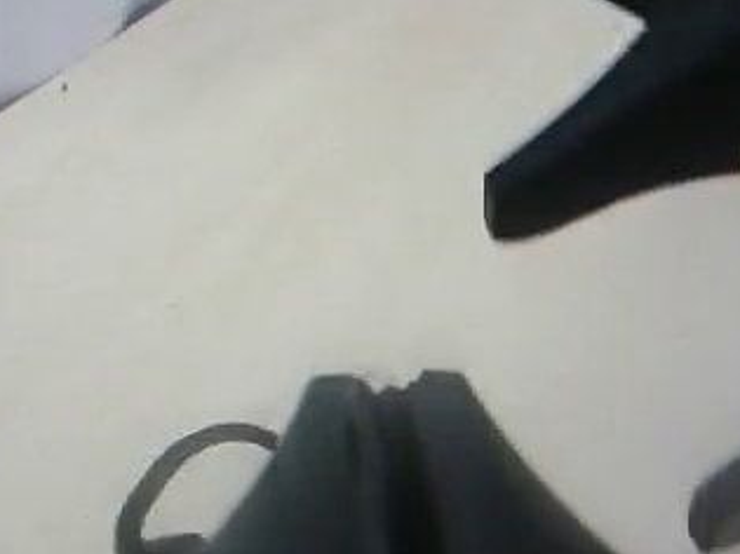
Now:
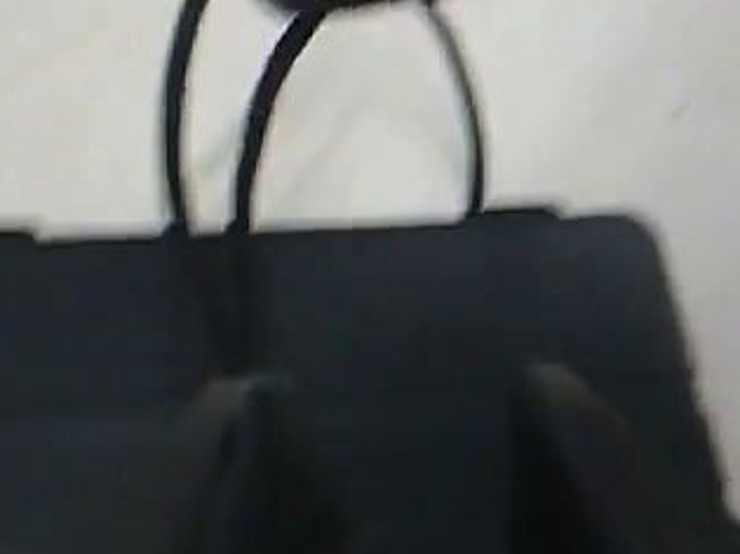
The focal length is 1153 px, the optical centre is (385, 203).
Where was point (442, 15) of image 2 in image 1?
hidden
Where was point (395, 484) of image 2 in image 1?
out of view
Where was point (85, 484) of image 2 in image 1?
out of view
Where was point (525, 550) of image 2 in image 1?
on the gripper
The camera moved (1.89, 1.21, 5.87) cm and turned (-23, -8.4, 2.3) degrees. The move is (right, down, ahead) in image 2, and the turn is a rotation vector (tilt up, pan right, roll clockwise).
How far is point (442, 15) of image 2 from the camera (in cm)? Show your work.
In image 1: hidden, so can't triangulate
Depth ≈ 49.8 cm
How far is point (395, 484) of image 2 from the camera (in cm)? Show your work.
In image 1: out of view, so can't triangulate
Depth ≈ 33.7 cm
